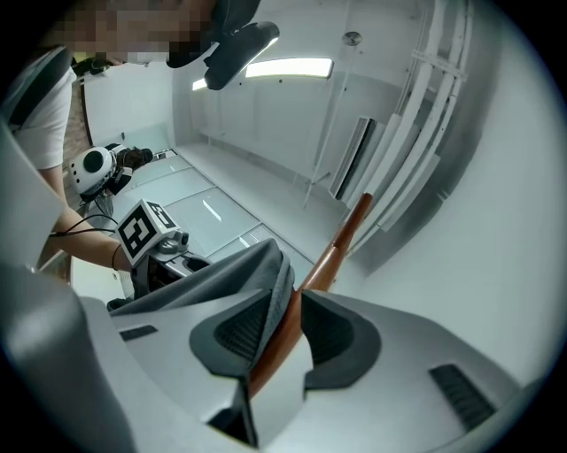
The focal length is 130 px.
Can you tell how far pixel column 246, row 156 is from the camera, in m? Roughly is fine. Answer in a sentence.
Pixel column 246, row 156 has a depth from the camera of 2.4 m.

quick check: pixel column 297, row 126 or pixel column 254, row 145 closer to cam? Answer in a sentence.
For pixel column 297, row 126 versus pixel column 254, row 145, closer to the camera is pixel column 297, row 126.

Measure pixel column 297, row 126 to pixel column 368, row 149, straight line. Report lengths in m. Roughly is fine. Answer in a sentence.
The 3D distance between pixel column 297, row 126 and pixel column 368, row 149 comes to 1.1 m.

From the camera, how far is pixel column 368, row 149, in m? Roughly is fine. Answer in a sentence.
The distance between the lens and pixel column 368, row 149 is 0.9 m.

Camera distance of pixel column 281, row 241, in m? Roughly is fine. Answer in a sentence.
The scene depth at pixel column 281, row 241 is 1.4 m.

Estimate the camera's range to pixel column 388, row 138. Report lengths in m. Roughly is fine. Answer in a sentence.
From the viewpoint of this photo, pixel column 388, row 138 is 0.7 m away.

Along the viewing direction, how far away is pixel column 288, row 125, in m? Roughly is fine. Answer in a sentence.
The distance between the lens and pixel column 288, row 125 is 1.6 m.

